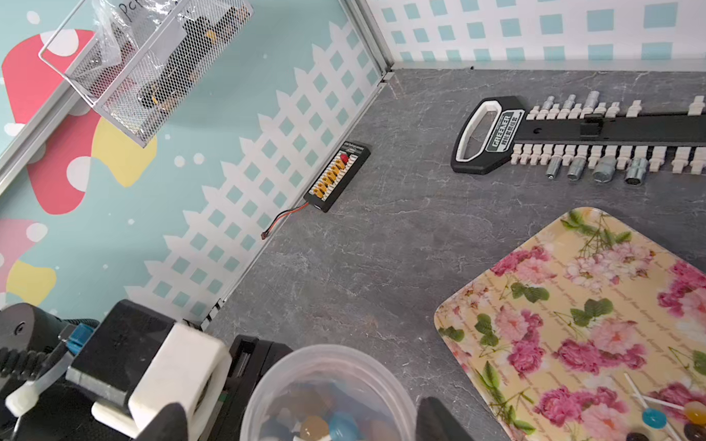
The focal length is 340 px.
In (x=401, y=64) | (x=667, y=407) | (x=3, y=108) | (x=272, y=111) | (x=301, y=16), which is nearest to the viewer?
(x=667, y=407)

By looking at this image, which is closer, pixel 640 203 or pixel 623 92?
pixel 640 203

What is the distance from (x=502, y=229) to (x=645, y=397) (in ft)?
0.654

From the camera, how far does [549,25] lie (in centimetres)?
57.2

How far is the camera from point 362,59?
2.388 feet

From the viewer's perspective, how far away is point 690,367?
0.353 m

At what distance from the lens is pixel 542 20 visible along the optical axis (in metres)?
0.572

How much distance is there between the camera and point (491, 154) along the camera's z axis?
21.08 inches

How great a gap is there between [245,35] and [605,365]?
0.654 m

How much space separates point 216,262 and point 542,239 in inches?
23.18

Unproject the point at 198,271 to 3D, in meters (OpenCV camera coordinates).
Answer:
(-0.337, 0.101, 0.696)

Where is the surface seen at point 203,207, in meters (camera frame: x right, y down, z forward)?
(-0.303, -0.026, 0.656)

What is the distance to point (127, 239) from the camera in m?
0.589

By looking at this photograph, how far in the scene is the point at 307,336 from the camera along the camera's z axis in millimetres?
478

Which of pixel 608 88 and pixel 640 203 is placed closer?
pixel 640 203

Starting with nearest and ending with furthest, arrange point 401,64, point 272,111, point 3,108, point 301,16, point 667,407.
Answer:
1. point 667,407
2. point 3,108
3. point 301,16
4. point 272,111
5. point 401,64

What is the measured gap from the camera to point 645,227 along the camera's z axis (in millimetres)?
431

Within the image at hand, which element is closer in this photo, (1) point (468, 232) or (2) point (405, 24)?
(1) point (468, 232)

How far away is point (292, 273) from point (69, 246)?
1.336 ft

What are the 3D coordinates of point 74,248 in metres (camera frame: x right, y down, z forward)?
(-0.501, 0.045, 0.544)

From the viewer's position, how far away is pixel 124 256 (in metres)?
0.598

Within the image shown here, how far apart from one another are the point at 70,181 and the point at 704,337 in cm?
80.8

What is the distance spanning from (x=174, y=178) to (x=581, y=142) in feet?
2.077
